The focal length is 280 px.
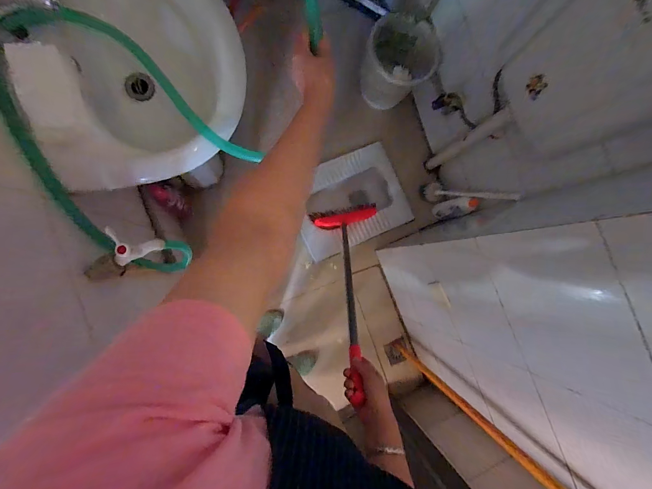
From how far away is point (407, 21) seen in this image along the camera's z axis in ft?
3.703

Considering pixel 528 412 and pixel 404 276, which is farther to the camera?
pixel 404 276

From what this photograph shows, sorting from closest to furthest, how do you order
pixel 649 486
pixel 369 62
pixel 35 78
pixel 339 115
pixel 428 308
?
1. pixel 35 78
2. pixel 649 486
3. pixel 428 308
4. pixel 369 62
5. pixel 339 115

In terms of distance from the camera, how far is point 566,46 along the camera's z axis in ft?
2.199

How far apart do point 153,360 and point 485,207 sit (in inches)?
49.18

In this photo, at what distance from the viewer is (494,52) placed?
884 mm

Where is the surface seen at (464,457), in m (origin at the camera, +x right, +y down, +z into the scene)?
(0.413, 0.639, 0.853)

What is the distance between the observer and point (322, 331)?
1.297m

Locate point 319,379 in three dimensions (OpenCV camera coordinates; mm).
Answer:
(-28, 591, 1246)

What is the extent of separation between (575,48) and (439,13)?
1.998 feet

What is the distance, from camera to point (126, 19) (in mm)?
619

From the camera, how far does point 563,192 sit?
813 mm

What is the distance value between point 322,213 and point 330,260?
219 millimetres

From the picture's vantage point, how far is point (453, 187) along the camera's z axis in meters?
1.260

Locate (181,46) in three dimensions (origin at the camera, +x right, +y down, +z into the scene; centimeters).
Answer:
(-31.2, -42.7, 61.5)

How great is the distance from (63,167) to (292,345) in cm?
100.0

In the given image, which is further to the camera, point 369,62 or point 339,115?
point 339,115

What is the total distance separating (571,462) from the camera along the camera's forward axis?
2.062 feet

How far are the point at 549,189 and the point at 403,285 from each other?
1.914 ft

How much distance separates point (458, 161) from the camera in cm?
119.6

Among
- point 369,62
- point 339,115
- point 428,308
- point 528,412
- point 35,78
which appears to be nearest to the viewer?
point 35,78

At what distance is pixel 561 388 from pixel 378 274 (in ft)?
2.622

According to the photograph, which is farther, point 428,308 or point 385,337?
point 385,337
